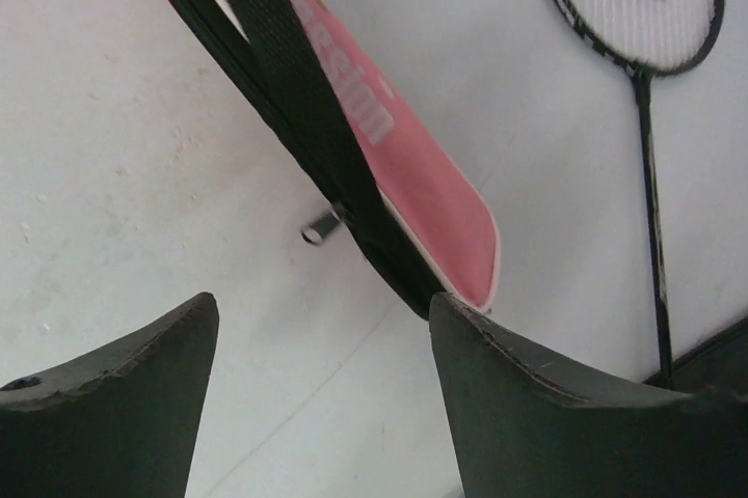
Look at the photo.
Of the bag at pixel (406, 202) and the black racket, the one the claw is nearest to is the bag.
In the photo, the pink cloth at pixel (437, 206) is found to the right of the gripper.
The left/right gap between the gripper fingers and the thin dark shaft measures 23.0 cm to the right.
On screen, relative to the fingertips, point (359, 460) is lower.
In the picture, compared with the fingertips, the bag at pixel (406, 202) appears higher.
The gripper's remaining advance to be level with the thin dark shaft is 21.6 cm.
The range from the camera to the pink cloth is 15.6 cm.
